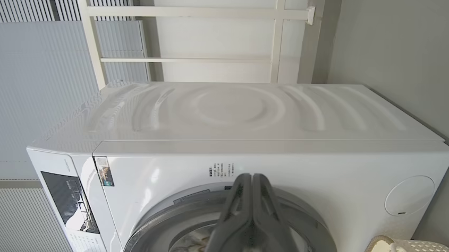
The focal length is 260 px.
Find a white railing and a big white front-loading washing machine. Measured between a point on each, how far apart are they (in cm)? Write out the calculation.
White railing: pixel (278, 13), depth ≈ 97.3 cm
Big white front-loading washing machine: pixel (141, 159), depth ≈ 43.4 cm
Offset in the image plane ≈ 58.9 cm
Depth offset = 97.3 − 43.4 = 53.9 cm
Total distance = √(offset in the image plane² + depth offset²) = √(58.9² + 53.9²) = 79.8 cm
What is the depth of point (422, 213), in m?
0.54
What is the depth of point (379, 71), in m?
0.75
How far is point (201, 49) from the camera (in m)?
1.10
